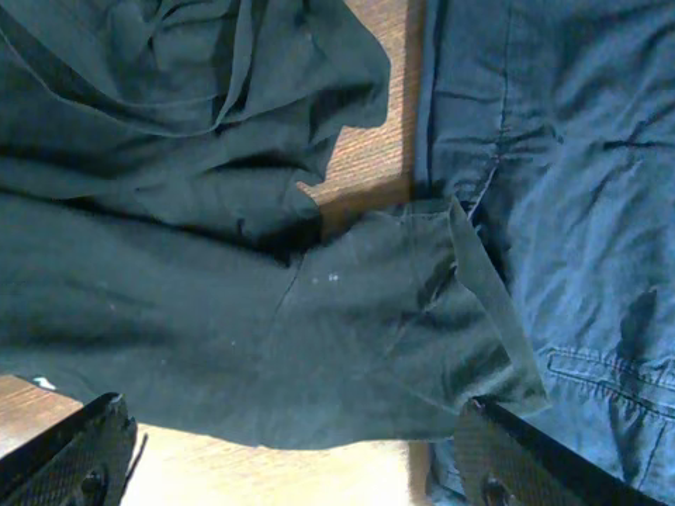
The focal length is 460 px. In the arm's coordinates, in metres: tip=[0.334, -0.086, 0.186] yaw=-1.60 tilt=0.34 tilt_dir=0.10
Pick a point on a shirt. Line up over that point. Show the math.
Shirt: at (170, 323)
Going straight down, the gripper lands at: (307, 285)
Offset right in the image ≈ -0.088 m
Offset up in the image ≈ -0.030 m
Image right, in the arm's axes = (cos(yaw), sin(yaw)) = (cos(-1.60), sin(-1.60)) = (-0.029, -1.000)
Image up, in the arm's axes = (-sin(yaw), cos(yaw)) = (1.000, -0.029)
Move = offset right * image right + offset up * image up = -0.088 * (-0.029, -1.000) + (-0.030) * (1.000, -0.029) = (-0.027, 0.089) m
Goal = tip + move = (0.334, -0.086) + (-0.027, 0.089) = (0.307, 0.003) m
Distance to move = sqrt((-0.027)^2 + 0.089^2) = 0.093 m
Lined up to begin with (within 0.02 m)? 0.093 >= 0.02, so no
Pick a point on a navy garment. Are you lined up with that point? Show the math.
Navy garment: at (608, 211)
Going straight down, the gripper lands at: (307, 285)
Offset right in the image ≈ 0.173 m
Offset up in the image ≈ 0.045 m
Image right, in the arm's axes = (cos(yaw), sin(yaw)) = (cos(-1.60), sin(-1.60)) = (-0.029, -1.000)
Image up, in the arm's axes = (-sin(yaw), cos(yaw)) = (1.000, -0.029)
Move = offset right * image right + offset up * image up = 0.173 * (-0.029, -1.000) + 0.045 * (1.000, -0.029) = (0.040, -0.174) m
Goal = tip + move = (0.334, -0.086) + (0.040, -0.174) = (0.374, -0.260) m
Distance to move = sqrt(0.040^2 + (-0.174)^2) = 0.179 m
Lined up (within 0.02 m)? 0.179 >= 0.02, so no
